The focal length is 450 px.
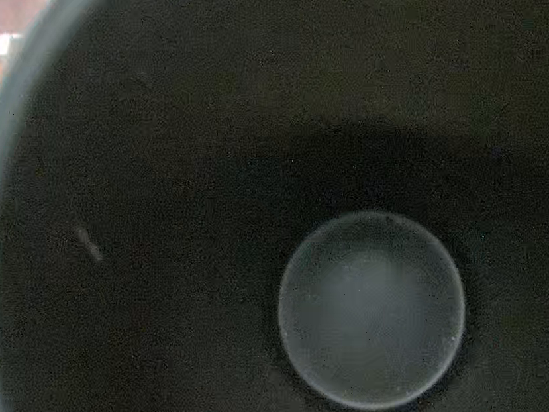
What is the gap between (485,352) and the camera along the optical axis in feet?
0.361

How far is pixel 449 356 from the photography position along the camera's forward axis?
0.128 metres

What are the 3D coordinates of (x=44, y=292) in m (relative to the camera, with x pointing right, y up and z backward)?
(-0.027, -0.010, -0.061)

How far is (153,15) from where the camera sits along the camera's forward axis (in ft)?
0.211

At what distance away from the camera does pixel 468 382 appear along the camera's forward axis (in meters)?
0.111

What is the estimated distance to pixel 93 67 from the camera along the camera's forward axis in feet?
0.205

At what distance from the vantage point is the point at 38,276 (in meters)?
0.060

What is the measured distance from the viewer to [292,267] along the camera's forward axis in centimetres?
14.3

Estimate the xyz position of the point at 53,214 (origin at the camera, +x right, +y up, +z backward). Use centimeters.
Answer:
(-2.6, -0.2, -6.3)

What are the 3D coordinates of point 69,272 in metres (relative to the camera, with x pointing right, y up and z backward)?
(-0.026, -0.009, -0.065)

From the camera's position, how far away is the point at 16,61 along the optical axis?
58 millimetres

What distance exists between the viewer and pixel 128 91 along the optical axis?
68mm
